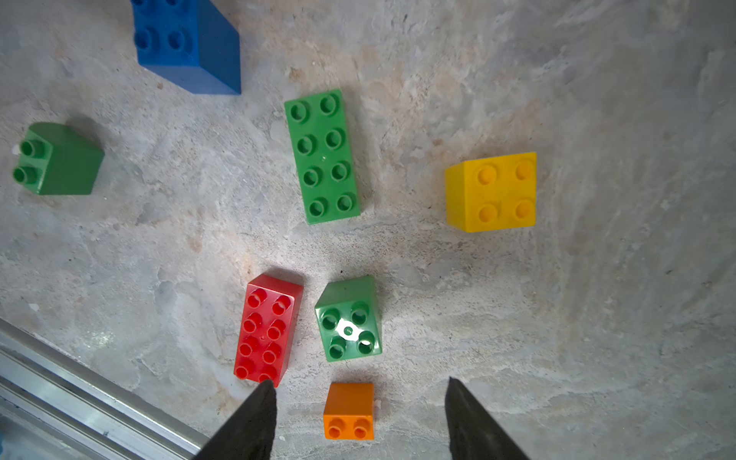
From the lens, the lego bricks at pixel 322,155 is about 14.6 cm away.
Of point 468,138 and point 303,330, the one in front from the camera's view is point 468,138.
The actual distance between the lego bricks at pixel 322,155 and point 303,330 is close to 11.4 cm.
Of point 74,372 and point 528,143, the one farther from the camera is point 74,372.
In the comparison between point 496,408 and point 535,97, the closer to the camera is point 535,97.
